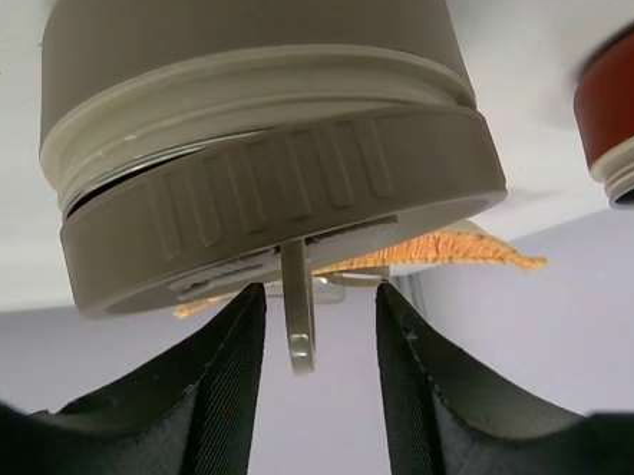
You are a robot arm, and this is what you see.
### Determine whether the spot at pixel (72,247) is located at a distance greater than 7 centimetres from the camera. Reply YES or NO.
YES

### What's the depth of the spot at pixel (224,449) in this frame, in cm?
It's 9.1 centimetres away.

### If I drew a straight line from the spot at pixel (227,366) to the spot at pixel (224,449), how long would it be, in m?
approx 0.013 metres

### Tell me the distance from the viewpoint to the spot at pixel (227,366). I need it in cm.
Somewhere near 9.2 centimetres.

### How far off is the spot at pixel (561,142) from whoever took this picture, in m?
The spot at pixel (561,142) sits about 0.328 metres away.

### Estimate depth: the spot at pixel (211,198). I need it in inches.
4.0 inches from the camera.

